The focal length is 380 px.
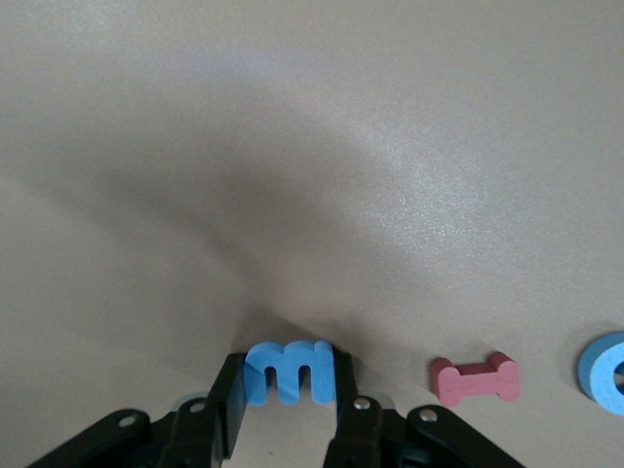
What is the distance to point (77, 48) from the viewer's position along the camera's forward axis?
0.446ft

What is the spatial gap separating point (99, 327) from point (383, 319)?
114mm

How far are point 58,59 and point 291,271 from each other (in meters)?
0.12

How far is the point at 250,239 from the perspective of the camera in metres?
0.15

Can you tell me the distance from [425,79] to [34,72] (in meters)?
0.14

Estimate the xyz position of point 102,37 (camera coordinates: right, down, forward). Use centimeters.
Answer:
(-7.7, -7.2, 13.5)

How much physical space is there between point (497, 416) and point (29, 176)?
0.21 meters

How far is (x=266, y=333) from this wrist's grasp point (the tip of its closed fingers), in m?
0.03

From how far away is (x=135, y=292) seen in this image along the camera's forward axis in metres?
0.15

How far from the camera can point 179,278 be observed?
0.486 ft

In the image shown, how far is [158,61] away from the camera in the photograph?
0.447 ft

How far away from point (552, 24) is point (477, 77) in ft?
0.10

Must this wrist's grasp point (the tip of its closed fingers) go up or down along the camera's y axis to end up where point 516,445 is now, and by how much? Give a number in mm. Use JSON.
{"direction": "down", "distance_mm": 28}

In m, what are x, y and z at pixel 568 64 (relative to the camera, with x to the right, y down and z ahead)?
(0.092, -0.062, 0.135)

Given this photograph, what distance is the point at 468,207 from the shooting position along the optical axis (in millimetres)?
143

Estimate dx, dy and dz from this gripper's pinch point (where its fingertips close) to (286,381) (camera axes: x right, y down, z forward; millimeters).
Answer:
(0, -3, -18)

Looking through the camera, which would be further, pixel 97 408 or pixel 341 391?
pixel 97 408

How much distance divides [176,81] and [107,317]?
96 mm

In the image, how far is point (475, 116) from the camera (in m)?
0.14

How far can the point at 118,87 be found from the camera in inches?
5.42

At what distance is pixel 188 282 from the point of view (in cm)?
14.8

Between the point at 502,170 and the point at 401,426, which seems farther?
the point at 502,170

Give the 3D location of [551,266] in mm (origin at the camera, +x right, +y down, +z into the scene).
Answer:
(93, 12, 146)

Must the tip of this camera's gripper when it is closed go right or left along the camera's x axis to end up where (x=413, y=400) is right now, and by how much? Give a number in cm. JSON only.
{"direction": "right", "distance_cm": 5.2}

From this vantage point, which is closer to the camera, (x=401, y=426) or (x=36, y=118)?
(x=401, y=426)
